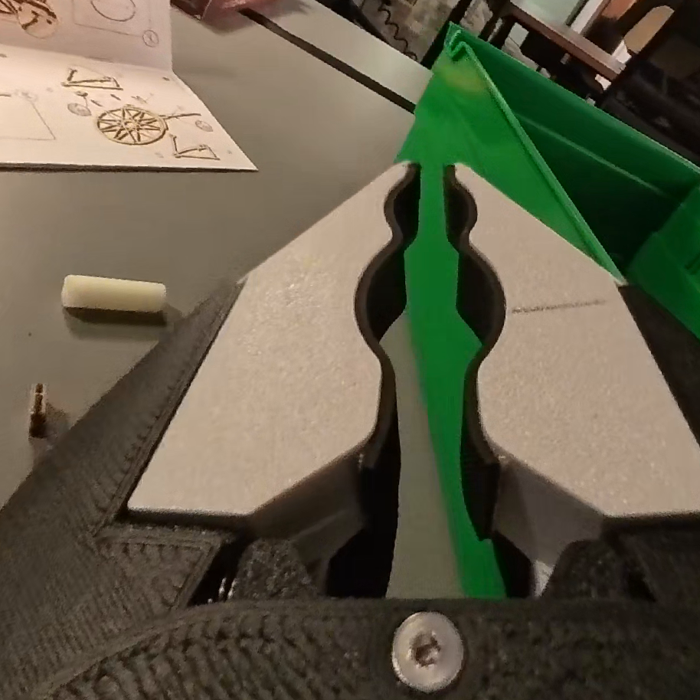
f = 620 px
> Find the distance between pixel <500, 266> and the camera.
Approx. 9.7 centimeters.
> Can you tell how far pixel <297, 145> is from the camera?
Approx. 34.0 centimeters.
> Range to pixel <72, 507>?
Approx. 7.5 centimeters.
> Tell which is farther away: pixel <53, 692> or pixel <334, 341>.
Pixel <334, 341>.
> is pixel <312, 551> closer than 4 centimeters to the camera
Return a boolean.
False
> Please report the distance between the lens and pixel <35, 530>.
Approx. 7.3 centimeters.
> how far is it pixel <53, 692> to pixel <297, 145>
Approx. 31.6 centimeters.
